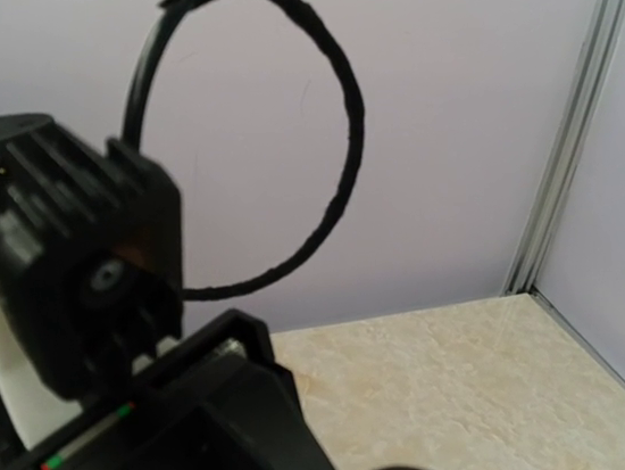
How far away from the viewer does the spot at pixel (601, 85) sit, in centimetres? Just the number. 73.8
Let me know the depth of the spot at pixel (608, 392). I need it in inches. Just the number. 27.2
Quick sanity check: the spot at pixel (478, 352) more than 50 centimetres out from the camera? Yes
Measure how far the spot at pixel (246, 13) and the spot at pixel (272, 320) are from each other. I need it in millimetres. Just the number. 404
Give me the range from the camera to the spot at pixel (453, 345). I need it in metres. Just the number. 0.740
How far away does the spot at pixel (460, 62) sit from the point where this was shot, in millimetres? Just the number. 668
